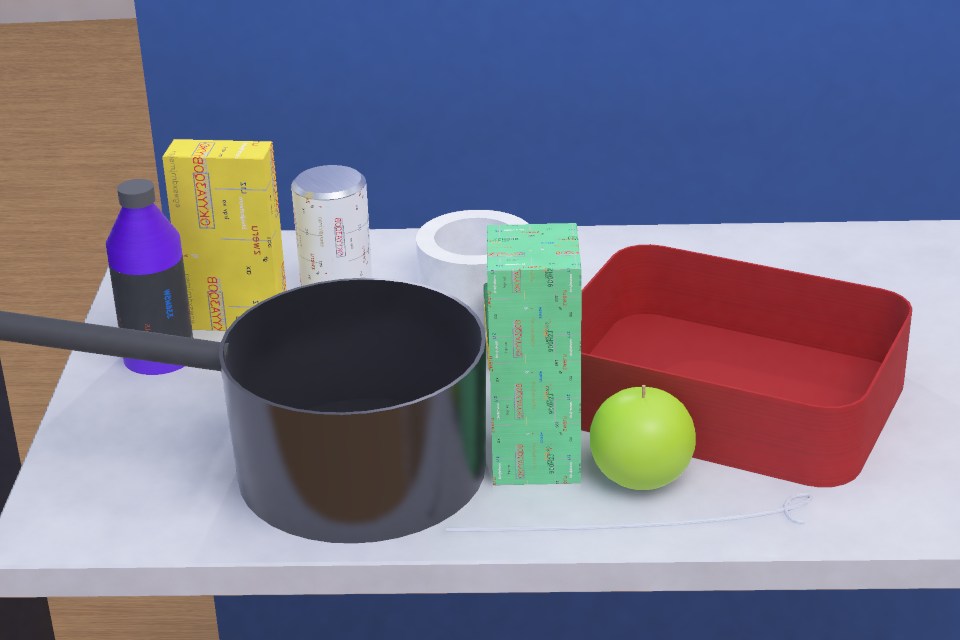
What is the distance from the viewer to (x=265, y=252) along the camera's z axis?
1489 mm

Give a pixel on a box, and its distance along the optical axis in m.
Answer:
[535, 353], 1.259 m

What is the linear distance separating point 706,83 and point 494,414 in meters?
0.699

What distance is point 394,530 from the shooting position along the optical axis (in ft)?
4.137

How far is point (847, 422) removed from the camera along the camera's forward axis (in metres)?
1.279

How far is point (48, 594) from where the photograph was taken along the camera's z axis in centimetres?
126.1

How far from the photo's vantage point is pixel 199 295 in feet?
4.983

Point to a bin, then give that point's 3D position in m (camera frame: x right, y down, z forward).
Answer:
(751, 351), at (0.233, 0.027, 1.475)

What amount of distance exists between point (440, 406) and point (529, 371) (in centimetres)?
7.9

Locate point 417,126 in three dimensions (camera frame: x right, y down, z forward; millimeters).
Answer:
(-69, -213, 1889)

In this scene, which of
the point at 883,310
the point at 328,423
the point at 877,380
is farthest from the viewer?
the point at 883,310

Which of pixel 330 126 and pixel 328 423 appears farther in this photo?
pixel 330 126

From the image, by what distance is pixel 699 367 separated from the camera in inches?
57.26

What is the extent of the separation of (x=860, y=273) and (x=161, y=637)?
127.7 cm

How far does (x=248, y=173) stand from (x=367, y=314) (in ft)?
0.564

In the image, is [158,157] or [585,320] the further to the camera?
[158,157]

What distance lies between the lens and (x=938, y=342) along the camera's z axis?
4.873 ft

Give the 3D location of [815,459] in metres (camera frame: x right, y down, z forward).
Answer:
(0.253, 0.105, 1.295)

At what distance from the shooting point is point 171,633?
2457 millimetres
